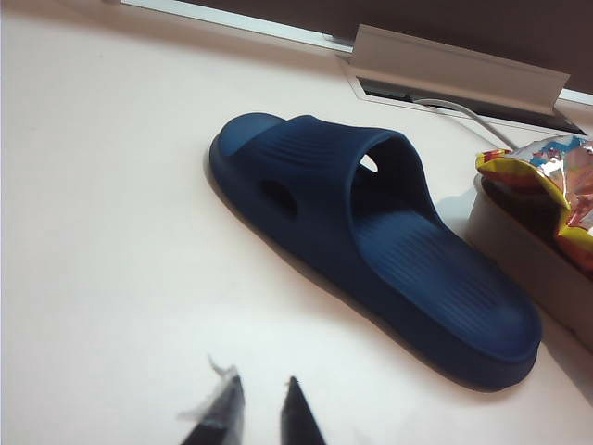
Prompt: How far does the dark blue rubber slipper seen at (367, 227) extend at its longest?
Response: Approximately 26.6 centimeters.

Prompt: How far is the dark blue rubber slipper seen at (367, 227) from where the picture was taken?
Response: Approximately 29.0 centimeters.

